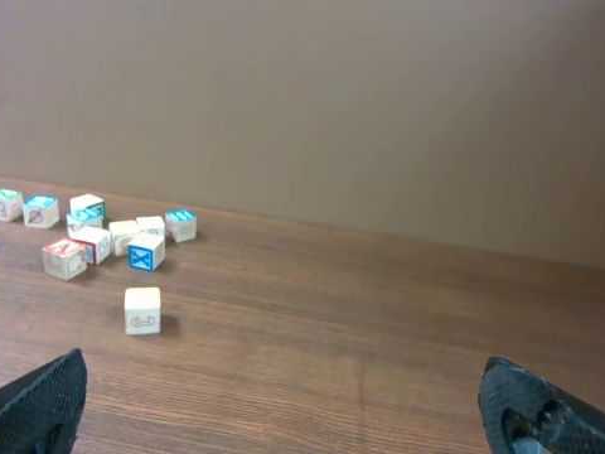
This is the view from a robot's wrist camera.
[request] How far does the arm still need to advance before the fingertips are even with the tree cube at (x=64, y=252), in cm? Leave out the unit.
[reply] 29.7
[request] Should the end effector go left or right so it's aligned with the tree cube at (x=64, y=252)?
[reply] left
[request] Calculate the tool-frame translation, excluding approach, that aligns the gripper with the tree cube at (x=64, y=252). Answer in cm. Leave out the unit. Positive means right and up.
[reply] -22.8, -12.8
